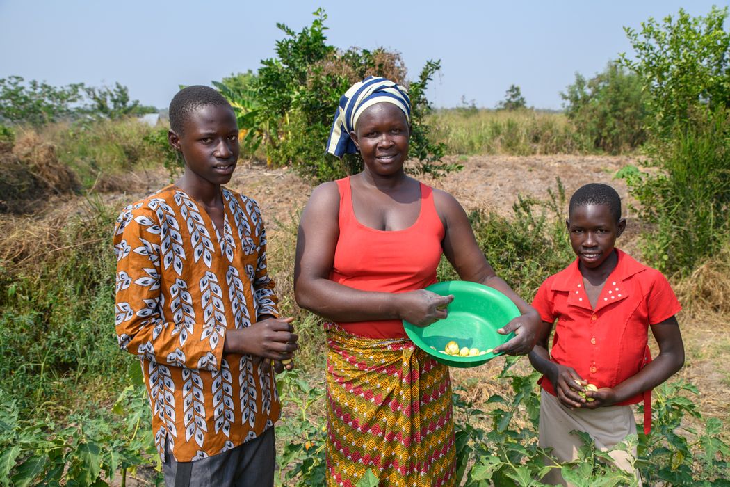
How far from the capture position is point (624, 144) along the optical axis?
38.7ft

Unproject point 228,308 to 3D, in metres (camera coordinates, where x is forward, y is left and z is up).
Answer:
(1.50, 0.39, -0.18)

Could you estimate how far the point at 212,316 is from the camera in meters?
1.46

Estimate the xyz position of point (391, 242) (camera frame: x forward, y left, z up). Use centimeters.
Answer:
(165, -8, 0)

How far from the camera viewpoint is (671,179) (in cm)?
490

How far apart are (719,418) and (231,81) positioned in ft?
47.1

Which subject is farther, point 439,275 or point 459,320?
point 439,275

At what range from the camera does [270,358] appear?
1.46 m

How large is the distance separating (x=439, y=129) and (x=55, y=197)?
7.82 meters

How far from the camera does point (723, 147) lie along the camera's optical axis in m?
4.72

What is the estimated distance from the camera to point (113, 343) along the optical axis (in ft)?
12.4

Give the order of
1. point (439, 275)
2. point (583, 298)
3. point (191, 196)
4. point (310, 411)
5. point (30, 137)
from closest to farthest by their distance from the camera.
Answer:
point (191, 196)
point (583, 298)
point (310, 411)
point (439, 275)
point (30, 137)

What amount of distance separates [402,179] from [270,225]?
4.00 m

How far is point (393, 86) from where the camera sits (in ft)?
5.66

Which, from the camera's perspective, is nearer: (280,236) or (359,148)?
(359,148)

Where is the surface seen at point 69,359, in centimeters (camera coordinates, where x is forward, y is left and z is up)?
(373, 207, -81)

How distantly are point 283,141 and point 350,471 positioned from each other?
589 cm

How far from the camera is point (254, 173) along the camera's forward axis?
7.91 meters

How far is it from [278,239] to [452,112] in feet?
41.6

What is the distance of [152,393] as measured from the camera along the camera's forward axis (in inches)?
57.1

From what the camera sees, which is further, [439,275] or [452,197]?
[439,275]

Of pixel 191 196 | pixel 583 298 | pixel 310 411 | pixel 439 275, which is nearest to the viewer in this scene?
pixel 191 196

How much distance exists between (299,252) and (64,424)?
2.51m
